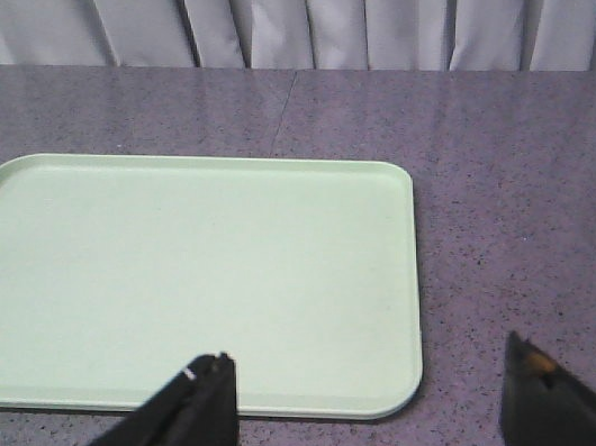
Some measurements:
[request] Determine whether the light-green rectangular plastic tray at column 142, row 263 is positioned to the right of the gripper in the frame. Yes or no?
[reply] no
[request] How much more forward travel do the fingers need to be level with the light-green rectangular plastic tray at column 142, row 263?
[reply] approx. 28.6 cm
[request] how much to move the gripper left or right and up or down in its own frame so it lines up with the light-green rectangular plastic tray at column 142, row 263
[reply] left: 16.5 cm, then down: 9.3 cm
